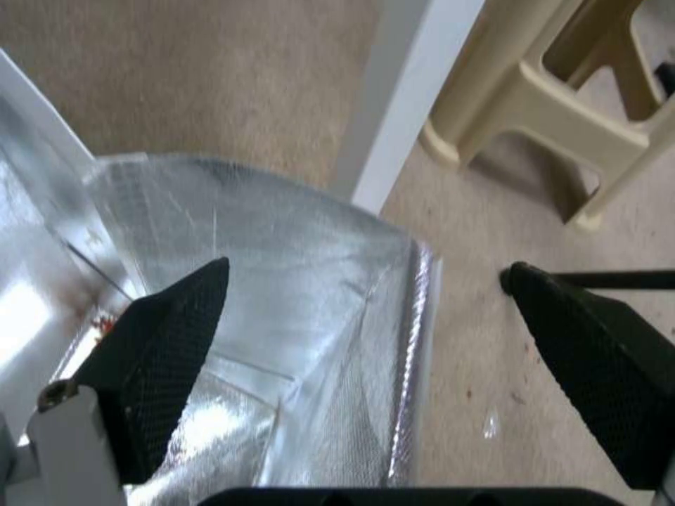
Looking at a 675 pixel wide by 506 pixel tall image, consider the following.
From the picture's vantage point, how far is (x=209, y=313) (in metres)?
0.101

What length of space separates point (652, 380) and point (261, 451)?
0.304m

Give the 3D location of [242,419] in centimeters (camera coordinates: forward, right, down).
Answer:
(31.8, -9.1, 11.6)

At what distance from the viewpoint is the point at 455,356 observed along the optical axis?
389mm

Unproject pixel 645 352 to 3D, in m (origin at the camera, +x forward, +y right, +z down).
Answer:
(0.074, 0.067, 0.016)

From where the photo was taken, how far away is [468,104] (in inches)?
19.02

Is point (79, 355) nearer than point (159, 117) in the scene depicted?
Yes

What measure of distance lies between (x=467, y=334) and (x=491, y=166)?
235 mm

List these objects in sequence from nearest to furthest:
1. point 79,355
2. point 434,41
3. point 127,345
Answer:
point 127,345, point 434,41, point 79,355

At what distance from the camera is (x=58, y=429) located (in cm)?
5.7

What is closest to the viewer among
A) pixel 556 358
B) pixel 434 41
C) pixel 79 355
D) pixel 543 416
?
pixel 556 358

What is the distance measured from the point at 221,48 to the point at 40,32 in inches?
8.27

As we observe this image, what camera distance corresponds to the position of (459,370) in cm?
38.4

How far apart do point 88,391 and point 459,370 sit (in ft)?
1.242

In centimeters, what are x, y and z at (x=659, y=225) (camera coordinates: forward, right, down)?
(61.0, 57.5, -3.8)

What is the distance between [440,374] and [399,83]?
0.277 meters

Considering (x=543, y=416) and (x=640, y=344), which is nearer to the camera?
(x=640, y=344)

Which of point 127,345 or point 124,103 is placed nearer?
point 127,345

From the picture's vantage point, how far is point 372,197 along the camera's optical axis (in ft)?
0.742

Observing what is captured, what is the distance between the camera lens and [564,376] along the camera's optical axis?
0.308 ft

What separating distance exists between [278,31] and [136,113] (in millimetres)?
233

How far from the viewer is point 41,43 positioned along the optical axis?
1.340 ft

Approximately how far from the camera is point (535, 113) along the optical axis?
45.1 cm
